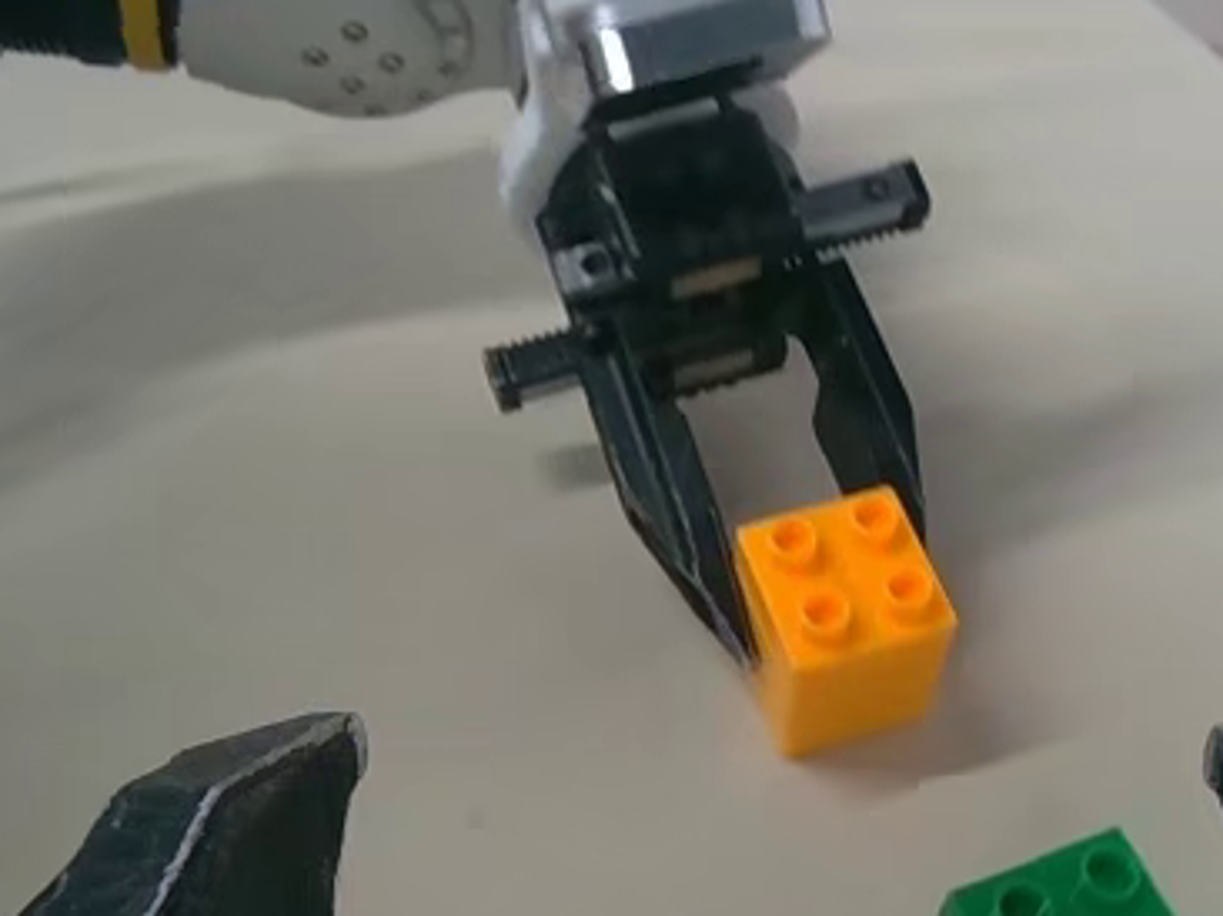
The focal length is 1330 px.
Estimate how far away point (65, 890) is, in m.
0.069
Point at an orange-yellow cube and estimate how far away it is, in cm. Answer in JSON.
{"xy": [843, 590], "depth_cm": 23.0}
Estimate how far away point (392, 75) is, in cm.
29.2
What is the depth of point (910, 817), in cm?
23.7
